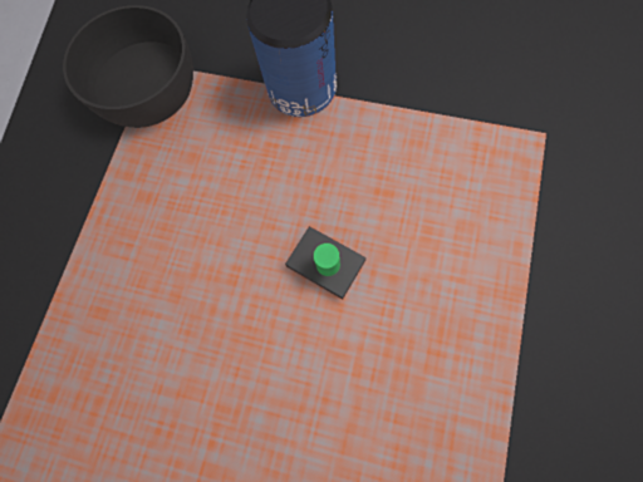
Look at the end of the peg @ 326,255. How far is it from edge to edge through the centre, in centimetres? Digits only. 2.2
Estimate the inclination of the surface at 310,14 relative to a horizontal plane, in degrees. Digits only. 0
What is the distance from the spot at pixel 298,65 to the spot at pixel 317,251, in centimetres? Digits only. 16.4
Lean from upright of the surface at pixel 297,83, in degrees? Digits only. 0
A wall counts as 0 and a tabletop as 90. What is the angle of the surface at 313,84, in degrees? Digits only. 0
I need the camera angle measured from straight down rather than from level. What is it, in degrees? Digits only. 17
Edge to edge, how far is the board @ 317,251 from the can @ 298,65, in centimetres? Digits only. 12.4
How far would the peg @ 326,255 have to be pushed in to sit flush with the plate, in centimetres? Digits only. 3.2
